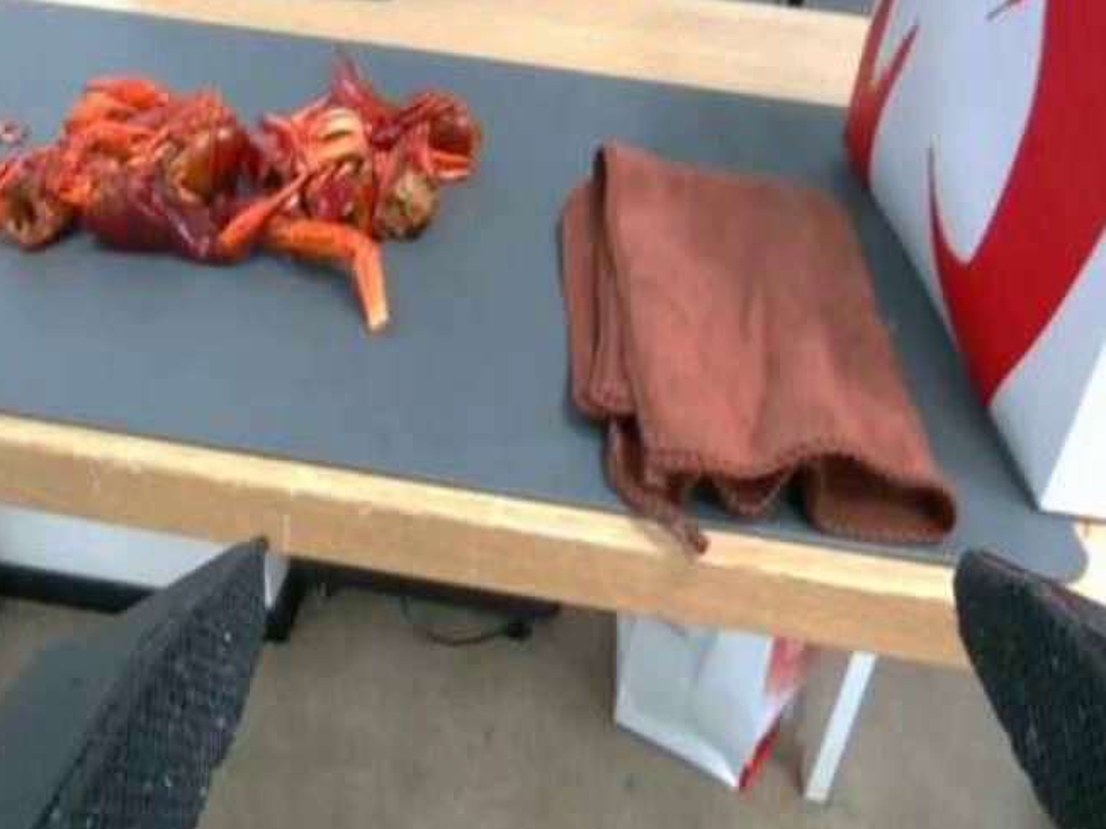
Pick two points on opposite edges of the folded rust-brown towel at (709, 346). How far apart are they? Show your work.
Real size ≈ 13.1 cm
Edges: (567, 350), (892, 341)
Size in the image = sqrt((892 - 567)^2 + (350 - 341)^2) = 325 px
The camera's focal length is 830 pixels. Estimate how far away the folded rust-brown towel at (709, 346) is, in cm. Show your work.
Depth = focal length * real size / size in the image = 830 * 13.1 / 325 = 33.5 cm
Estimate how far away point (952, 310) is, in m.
0.349
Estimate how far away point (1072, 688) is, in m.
0.097
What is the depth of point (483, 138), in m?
0.476
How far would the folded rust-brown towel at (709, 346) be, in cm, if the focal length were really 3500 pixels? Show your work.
Depth = focal length * real size / size in the image = 3500 * 13.1 / 325 = 141.1 cm
